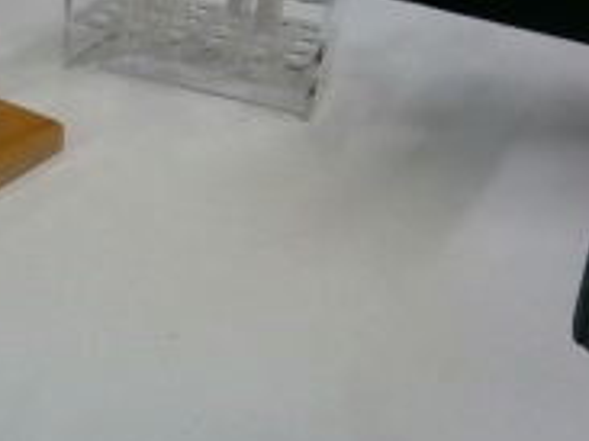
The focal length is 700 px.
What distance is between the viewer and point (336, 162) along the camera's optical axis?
1.193 feet

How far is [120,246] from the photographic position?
27.3 cm

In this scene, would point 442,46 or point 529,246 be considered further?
point 442,46

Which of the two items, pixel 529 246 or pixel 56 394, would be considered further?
pixel 529 246

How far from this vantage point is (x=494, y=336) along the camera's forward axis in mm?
274

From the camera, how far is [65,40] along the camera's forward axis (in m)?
0.397

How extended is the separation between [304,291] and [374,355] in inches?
1.46

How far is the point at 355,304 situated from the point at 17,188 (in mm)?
151

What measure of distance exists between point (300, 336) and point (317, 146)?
148 mm

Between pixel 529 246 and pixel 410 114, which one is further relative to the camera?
pixel 410 114

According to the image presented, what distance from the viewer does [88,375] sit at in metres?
0.216

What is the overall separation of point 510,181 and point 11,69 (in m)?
0.285

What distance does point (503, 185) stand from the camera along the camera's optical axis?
37.5cm

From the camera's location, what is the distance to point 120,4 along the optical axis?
39.2cm

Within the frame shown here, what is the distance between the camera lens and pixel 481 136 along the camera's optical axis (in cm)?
42.1

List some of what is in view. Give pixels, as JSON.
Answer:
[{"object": "clear plastic rack", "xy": [201, 17]}]

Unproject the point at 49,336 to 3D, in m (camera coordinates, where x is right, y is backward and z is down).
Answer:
(-0.081, -0.226, 0.039)

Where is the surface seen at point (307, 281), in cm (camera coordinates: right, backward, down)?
(0.4, -27.8, 2.3)
